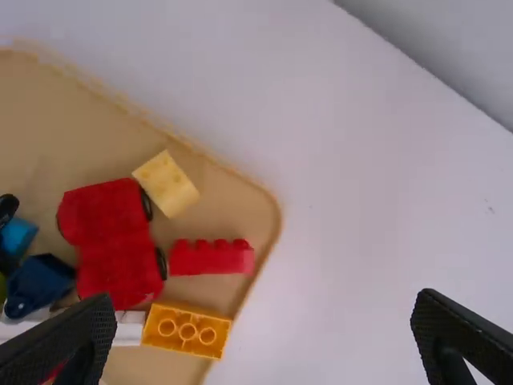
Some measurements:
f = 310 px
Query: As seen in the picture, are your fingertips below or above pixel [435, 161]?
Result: below
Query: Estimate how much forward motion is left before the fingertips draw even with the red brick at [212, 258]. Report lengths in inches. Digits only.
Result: 4.9
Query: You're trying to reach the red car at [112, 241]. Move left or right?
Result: left
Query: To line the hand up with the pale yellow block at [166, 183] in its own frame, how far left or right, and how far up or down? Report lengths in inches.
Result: 3.0 to the left, 1.1 down
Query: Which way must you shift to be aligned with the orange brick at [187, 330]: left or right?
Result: left
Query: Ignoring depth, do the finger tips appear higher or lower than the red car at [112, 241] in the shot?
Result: lower
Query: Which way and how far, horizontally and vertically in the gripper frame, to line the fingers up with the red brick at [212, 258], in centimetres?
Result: 3.9 to the left, 7.6 down
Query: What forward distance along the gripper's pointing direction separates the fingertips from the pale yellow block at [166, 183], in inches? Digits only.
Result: 6.1
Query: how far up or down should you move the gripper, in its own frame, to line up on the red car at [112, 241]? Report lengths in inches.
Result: 2.2 down
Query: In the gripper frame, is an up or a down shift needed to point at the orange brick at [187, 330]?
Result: down
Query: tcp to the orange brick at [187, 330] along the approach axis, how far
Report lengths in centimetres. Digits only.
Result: 10.3
